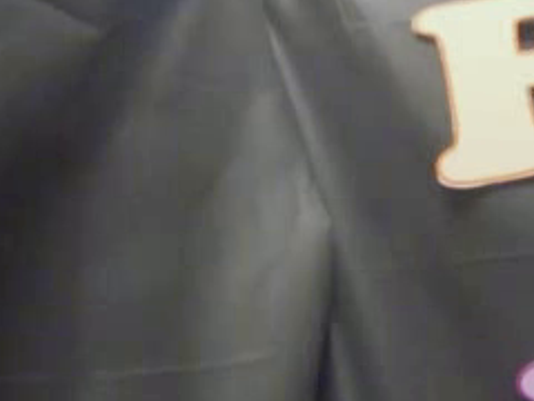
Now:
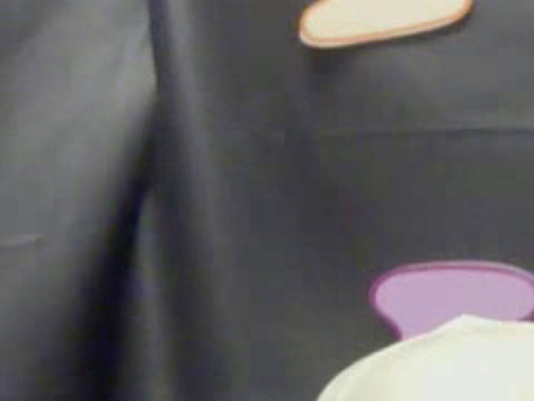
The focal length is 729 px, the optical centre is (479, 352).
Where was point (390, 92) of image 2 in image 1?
[516, 223]
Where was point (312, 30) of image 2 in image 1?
[448, 173]
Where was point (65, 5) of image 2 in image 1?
[243, 152]
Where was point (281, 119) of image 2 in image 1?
[422, 244]
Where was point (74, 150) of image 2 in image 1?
[280, 276]
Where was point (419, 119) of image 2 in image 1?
out of view
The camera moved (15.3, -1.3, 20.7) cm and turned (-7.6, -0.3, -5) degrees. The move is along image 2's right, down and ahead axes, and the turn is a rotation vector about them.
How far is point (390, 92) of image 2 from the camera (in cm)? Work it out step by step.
Same point in image 1: (516, 223)
Lens distortion: too large to triangulate
Estimated depth ≈ 64.8 cm
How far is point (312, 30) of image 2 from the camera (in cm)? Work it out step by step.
Same point in image 1: (448, 173)
Lens distortion: too large to triangulate
Estimated depth ≈ 64.6 cm
